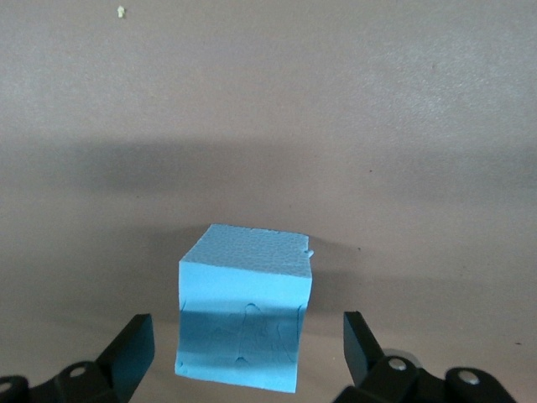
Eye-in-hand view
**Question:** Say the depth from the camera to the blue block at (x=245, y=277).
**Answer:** 133 millimetres

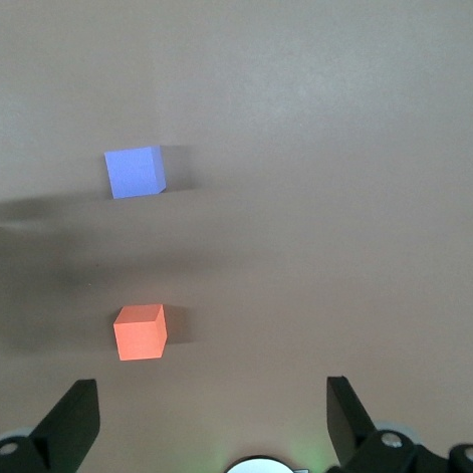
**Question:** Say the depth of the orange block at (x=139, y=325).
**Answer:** 559 millimetres

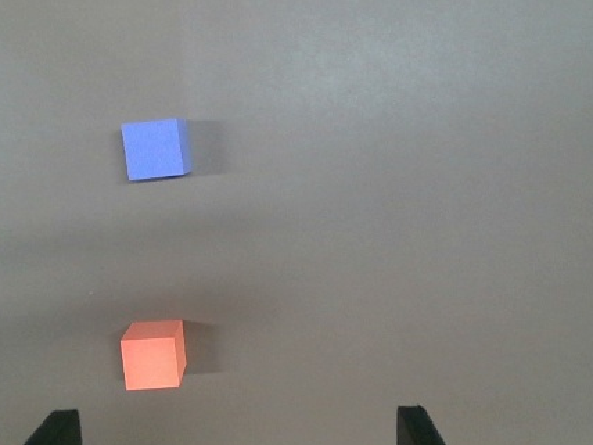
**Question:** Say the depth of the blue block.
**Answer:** 568 millimetres

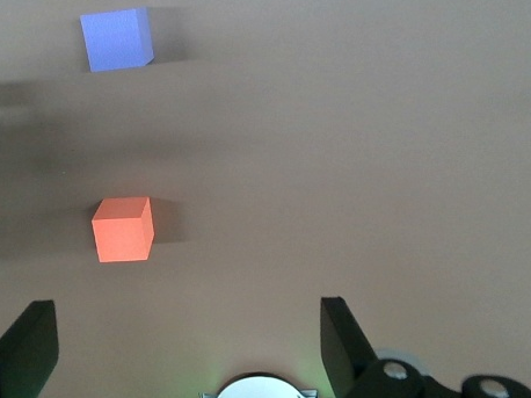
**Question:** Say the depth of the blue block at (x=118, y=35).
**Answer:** 472 millimetres

